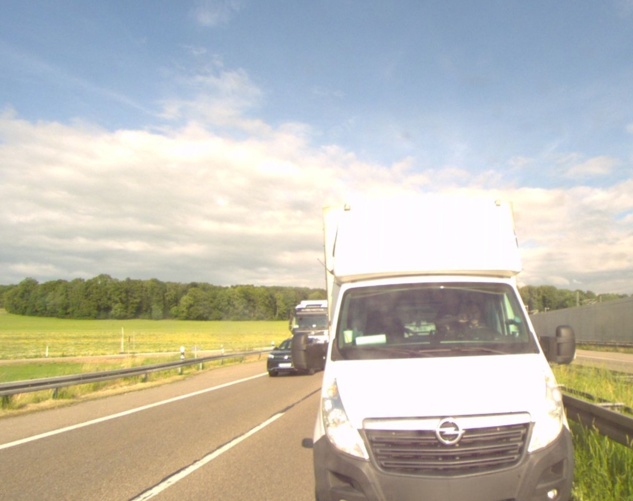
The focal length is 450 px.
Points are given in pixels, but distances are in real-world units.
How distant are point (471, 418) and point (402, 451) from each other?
1.75 feet

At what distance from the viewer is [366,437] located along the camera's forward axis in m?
2.91

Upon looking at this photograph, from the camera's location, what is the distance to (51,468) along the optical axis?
6892mm

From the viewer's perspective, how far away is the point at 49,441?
358 inches

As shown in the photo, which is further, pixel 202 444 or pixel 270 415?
pixel 270 415

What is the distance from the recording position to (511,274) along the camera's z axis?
4120 millimetres

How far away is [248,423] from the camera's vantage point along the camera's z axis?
31.0ft

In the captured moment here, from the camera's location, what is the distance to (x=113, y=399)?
49.4 feet

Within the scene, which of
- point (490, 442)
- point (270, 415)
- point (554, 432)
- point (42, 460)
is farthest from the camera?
point (270, 415)

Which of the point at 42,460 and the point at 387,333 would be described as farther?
the point at 42,460

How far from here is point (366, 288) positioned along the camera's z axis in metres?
4.32

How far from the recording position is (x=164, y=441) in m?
8.13

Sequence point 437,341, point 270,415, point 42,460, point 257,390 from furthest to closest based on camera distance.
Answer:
point 257,390 > point 270,415 > point 42,460 > point 437,341

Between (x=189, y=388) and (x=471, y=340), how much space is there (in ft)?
47.8

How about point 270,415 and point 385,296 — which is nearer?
point 385,296

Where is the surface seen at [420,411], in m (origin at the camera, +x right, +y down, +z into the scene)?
(0.72, 1.09, 2.93)

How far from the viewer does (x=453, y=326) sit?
4.68 metres

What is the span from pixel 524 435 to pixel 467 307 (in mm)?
1700

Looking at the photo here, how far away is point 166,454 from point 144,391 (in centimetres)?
1043

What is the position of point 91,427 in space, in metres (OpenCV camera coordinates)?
(-4.63, 3.76, 10.33)

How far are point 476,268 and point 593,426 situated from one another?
82.0 inches

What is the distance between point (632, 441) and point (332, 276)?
3.03m

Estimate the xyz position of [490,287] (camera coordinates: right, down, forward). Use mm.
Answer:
(1672, 318, 4120)
